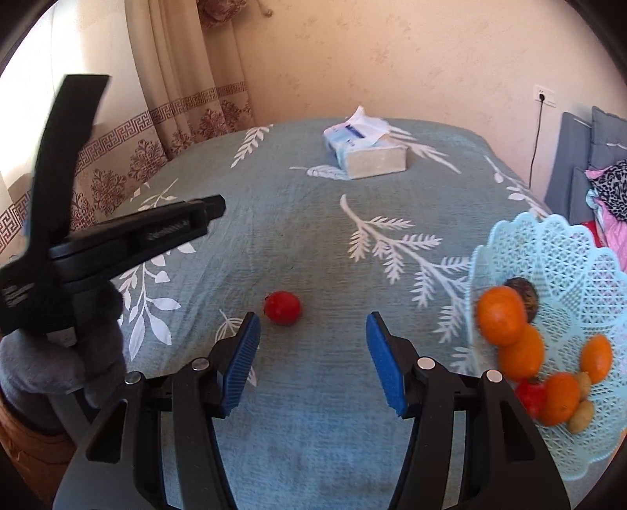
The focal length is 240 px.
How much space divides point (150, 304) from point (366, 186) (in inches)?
11.85

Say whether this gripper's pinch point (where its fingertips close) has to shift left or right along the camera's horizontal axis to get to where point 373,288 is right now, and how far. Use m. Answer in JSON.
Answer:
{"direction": "right", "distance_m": 0.052}

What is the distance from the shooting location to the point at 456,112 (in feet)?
2.698

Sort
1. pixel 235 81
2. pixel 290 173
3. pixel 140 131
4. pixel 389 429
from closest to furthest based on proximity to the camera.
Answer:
1. pixel 389 429
2. pixel 290 173
3. pixel 140 131
4. pixel 235 81

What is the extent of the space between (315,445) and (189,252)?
24.9cm

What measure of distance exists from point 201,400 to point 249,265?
7.42 inches

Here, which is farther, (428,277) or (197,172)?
(197,172)

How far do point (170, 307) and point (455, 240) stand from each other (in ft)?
0.998

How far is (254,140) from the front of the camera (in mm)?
483

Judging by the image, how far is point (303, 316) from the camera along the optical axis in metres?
0.192

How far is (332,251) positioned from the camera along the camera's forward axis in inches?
9.30

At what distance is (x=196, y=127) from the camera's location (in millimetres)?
711

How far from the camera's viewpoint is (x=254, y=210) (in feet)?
1.008

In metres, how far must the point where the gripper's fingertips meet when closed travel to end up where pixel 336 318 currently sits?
0.061

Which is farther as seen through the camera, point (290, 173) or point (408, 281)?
point (290, 173)

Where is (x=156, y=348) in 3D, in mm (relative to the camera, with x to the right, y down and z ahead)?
(-145, 86, 182)

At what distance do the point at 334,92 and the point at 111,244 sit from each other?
3.701 ft

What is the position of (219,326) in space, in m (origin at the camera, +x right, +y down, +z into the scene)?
(-0.079, 0.060, 0.194)

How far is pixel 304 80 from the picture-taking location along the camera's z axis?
0.881 metres

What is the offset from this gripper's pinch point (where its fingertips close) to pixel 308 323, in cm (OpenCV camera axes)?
(-0.2, 1.5, 5.7)

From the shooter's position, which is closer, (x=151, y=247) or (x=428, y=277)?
(x=151, y=247)

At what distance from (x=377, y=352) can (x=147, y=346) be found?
0.695 feet

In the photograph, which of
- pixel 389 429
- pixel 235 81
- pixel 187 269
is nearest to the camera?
pixel 389 429

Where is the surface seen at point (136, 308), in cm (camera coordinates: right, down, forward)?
(-19.7, 5.8, 21.8)

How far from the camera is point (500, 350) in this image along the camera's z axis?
0.121 meters

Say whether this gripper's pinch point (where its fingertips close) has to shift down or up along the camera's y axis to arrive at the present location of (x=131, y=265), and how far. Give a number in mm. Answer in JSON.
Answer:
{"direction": "up", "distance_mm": 33}

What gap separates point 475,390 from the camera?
6.1 centimetres
